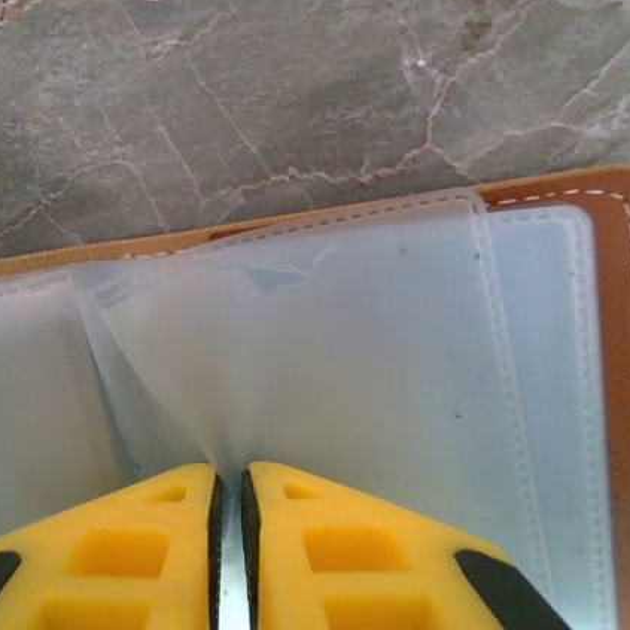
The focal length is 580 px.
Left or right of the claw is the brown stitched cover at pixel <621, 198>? The brown stitched cover at pixel <621, 198>? right.
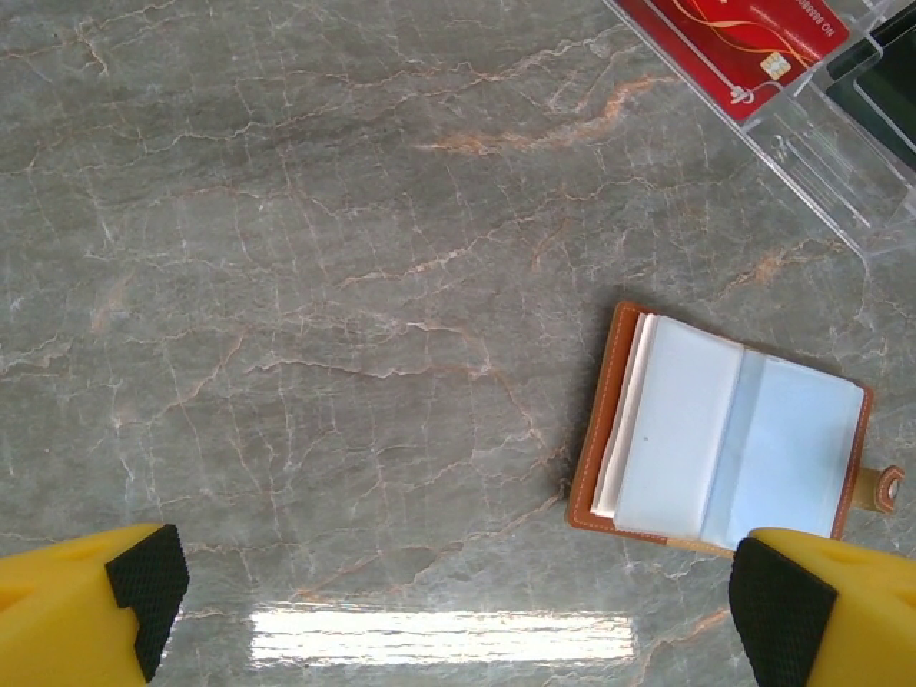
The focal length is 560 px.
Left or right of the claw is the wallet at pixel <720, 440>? The wallet at pixel <720, 440>? right.
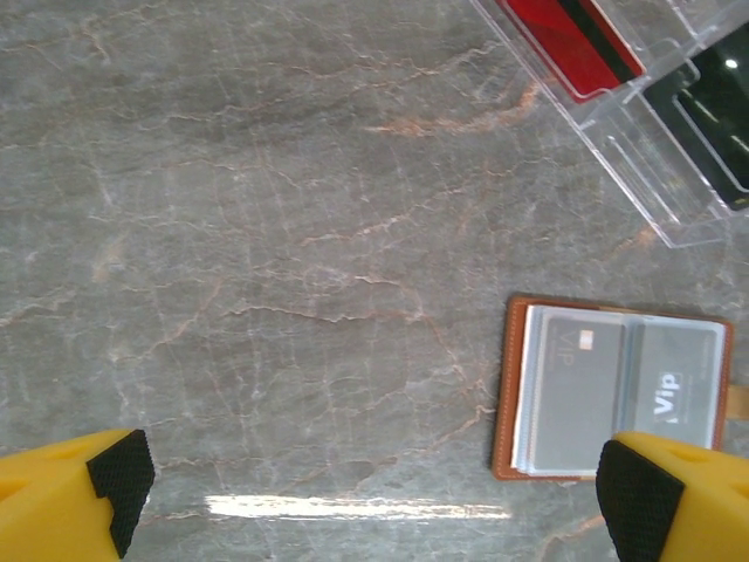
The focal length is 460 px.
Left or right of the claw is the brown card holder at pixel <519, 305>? The brown card holder at pixel <519, 305>? right.
